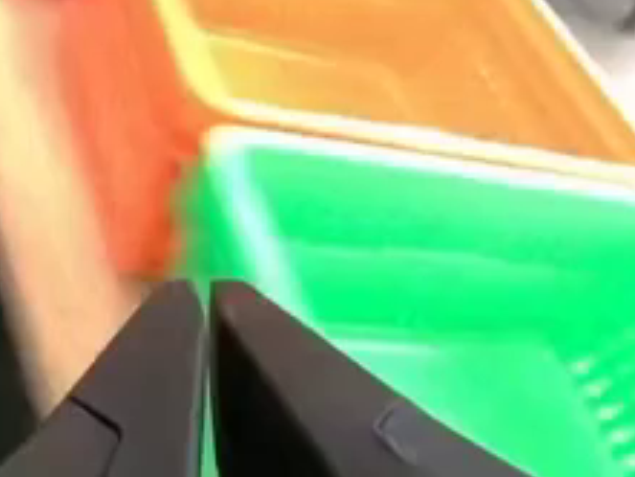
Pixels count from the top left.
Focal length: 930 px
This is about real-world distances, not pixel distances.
Give an estimate of the distance between the spot at <406, 47> and the spot at <173, 308>. Approx. 0.271 m
How far back from the lens is the spot at <173, 308>? Approx. 0.096 m
So which is further, the spot at <484, 33> or the spot at <67, 291>? The spot at <484, 33>
Not the pixel distance, the real one: how far is the spot at <553, 76> from the spot at <627, 61>? Approx. 2.938 m
Estimate the distance between the camera and the spot at <406, 47>. Approx. 0.352 m
